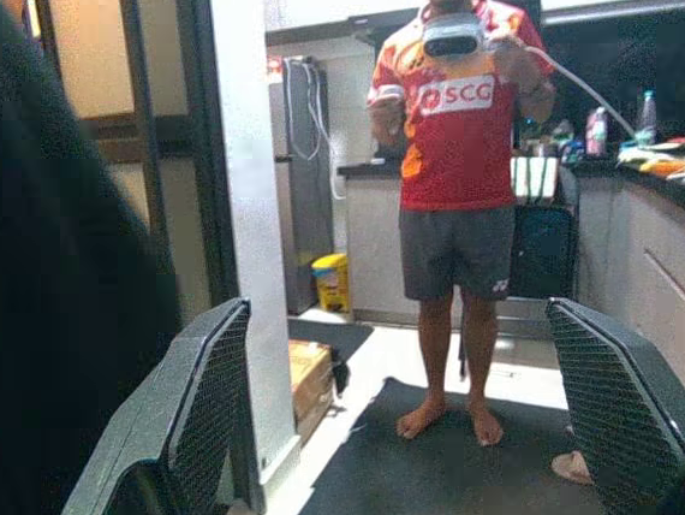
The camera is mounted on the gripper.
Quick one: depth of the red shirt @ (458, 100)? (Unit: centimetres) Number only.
123.6
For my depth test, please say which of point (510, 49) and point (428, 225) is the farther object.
point (428, 225)
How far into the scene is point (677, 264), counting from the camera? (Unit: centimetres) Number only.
106.1
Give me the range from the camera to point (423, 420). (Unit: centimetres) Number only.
145.1
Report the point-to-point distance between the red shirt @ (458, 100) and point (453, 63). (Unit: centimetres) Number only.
9.4
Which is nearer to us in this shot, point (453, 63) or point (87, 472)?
point (87, 472)
